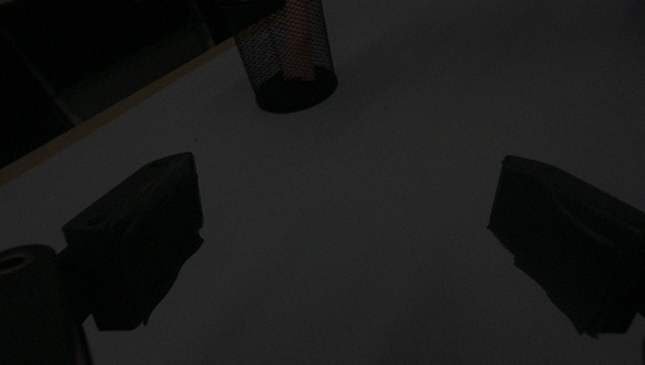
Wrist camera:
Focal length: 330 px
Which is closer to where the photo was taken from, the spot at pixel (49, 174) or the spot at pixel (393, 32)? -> spot at pixel (49, 174)
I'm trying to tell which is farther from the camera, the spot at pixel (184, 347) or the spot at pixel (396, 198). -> spot at pixel (396, 198)
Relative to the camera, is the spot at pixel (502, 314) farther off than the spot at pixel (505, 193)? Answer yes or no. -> Yes.
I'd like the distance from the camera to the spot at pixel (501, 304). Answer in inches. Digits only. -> 5.7
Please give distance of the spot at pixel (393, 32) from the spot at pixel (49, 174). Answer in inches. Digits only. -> 15.6
